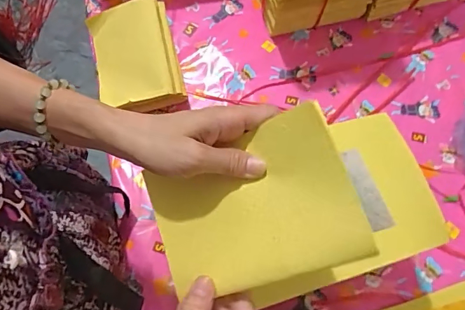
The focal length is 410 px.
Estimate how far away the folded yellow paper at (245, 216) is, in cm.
31.9
